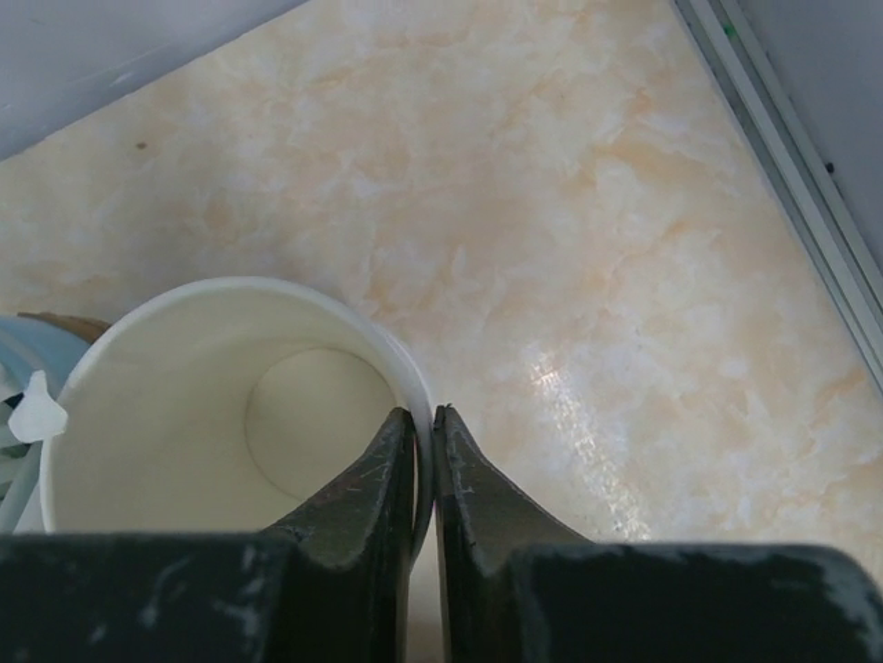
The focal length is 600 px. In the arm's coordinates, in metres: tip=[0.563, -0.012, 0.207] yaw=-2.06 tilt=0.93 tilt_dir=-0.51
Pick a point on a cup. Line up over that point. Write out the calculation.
Cup: at (232, 394)
Going straight down, the gripper lands at: (424, 394)
Gap right in the picture ≈ -0.059 m
Gap up in the picture ≈ 0.005 m
Picture right, in the arm's axes = (cos(yaw), sin(yaw)) = (cos(-2.06), sin(-2.06)) = (-0.470, -0.883)
Picture up, in the arm's axes = (-sin(yaw), cos(yaw)) = (0.883, -0.470)
Move = gap right × picture right + gap up × picture up = -0.059 × (-0.470, -0.883) + 0.005 × (0.883, -0.470) = (0.032, 0.050) m
New position = tip + move = (0.563, -0.012) + (0.032, 0.050) = (0.595, 0.038) m
Length of the move = √(0.032² + 0.050²) = 0.059 m
Lined up before moving (within 0.02 m)? 0.059 ≥ 0.02, so no
